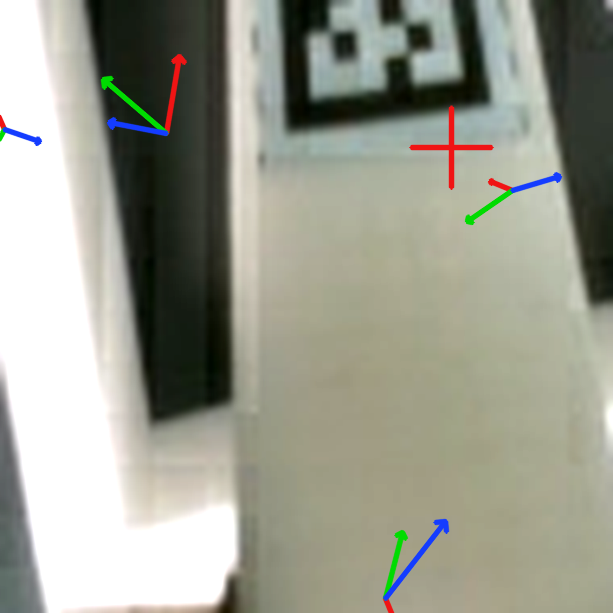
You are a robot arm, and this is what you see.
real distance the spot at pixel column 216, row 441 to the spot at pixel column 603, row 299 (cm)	9.9
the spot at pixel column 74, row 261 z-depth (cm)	22.8
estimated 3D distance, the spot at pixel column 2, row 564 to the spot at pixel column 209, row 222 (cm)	8.0
